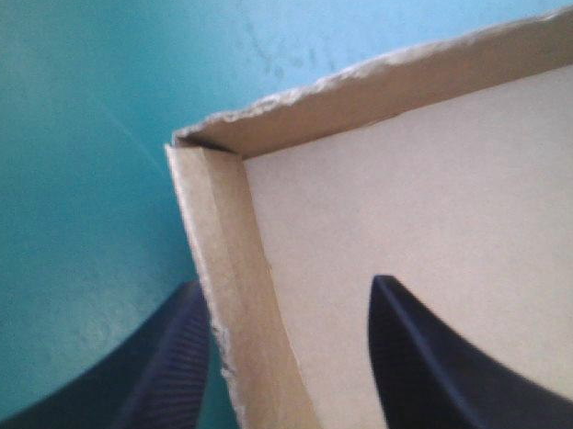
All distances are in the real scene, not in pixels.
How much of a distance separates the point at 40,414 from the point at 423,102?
0.206 metres

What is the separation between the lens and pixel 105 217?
0.254 metres

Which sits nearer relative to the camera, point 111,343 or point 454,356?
point 454,356

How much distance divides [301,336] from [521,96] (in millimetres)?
172

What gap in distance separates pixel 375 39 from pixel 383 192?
0.081m

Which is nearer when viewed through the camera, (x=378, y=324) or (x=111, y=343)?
(x=378, y=324)

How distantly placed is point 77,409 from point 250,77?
203 millimetres

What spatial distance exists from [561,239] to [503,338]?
6.1 centimetres

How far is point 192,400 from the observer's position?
0.103 metres

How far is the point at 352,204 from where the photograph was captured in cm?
24.7

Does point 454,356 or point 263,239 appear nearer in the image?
point 454,356

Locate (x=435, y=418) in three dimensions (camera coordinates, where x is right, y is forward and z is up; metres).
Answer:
(0.024, 0.075, -0.032)

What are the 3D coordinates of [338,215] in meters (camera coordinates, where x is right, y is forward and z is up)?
(0.029, 0.248, 0.000)

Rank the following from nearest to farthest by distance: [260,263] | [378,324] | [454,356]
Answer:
[454,356]
[378,324]
[260,263]

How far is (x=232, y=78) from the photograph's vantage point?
24.2 centimetres

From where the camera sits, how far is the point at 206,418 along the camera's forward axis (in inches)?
10.30

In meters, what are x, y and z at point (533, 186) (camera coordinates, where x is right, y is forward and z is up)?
(0.129, 0.239, 0.015)

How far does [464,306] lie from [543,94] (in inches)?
4.64

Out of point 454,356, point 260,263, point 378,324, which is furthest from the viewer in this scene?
point 260,263

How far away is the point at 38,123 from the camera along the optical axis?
250 mm

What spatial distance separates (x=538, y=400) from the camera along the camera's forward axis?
67mm

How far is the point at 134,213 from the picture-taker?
0.253 metres

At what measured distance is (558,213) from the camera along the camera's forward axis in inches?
9.49
